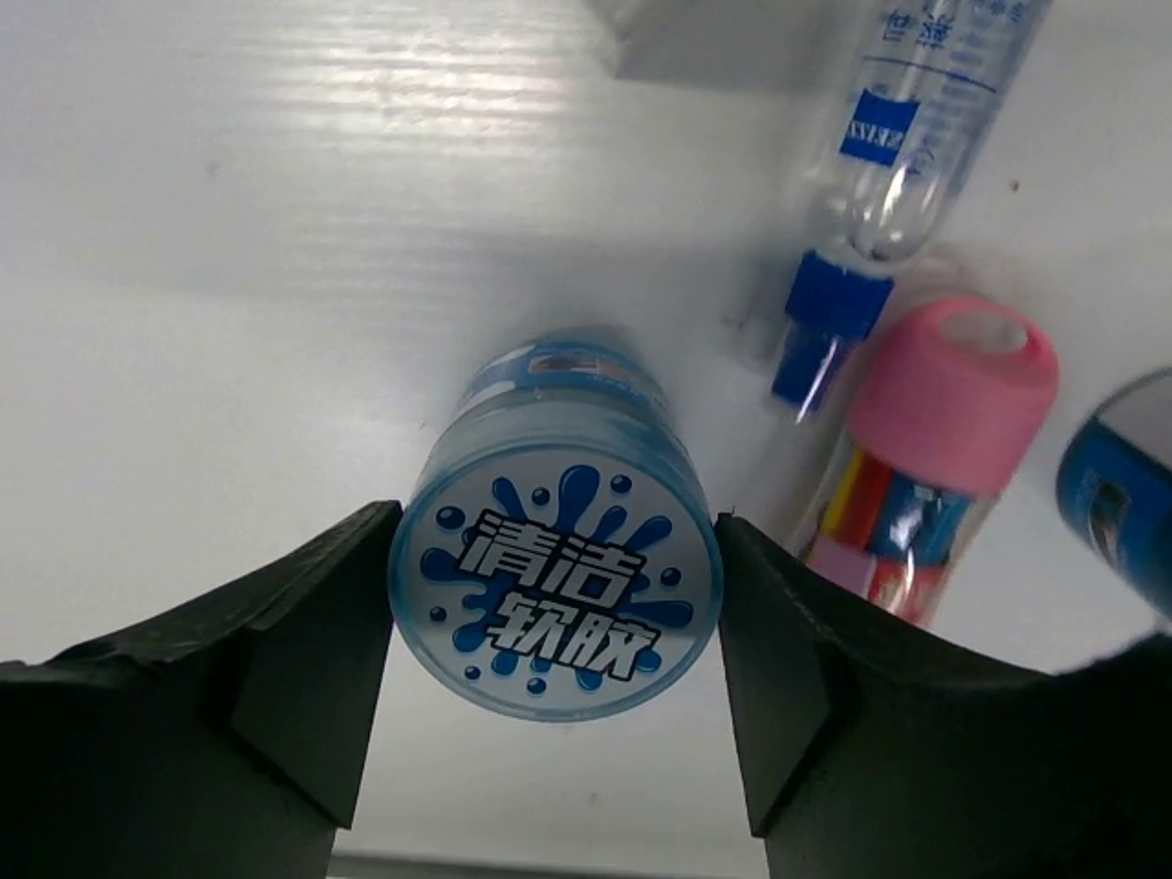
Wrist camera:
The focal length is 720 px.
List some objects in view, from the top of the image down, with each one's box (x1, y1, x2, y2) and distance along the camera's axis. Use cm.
pink capped bottle: [797, 297, 1058, 626]; 16.7 cm
blue cylindrical container: [388, 337, 723, 722]; 13.1 cm
blue cylindrical container: [1057, 372, 1172, 617]; 19.0 cm

